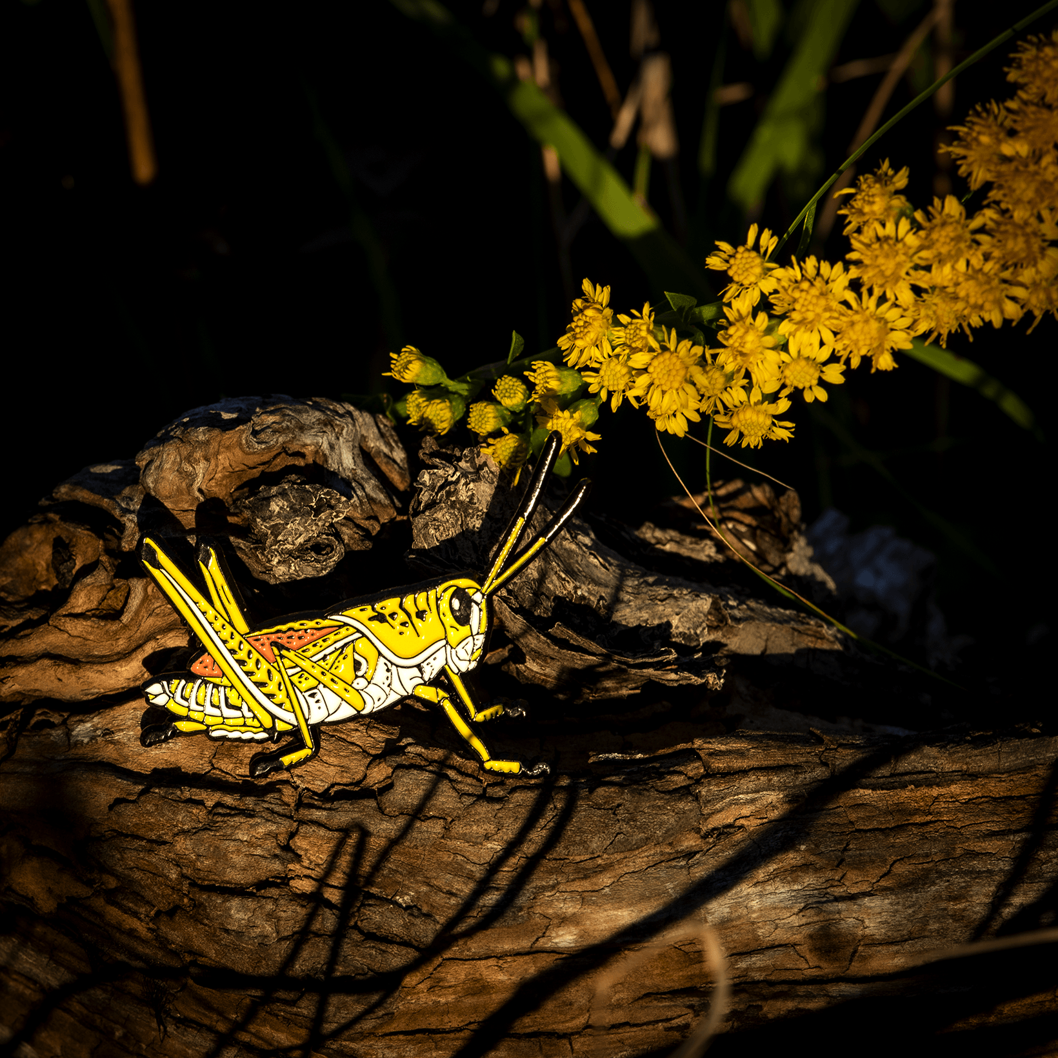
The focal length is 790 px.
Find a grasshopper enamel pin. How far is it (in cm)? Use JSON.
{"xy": [337, 649], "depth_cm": 8.2}
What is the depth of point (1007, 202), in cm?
8.2
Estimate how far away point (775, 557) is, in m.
0.122
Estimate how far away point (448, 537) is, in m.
0.096
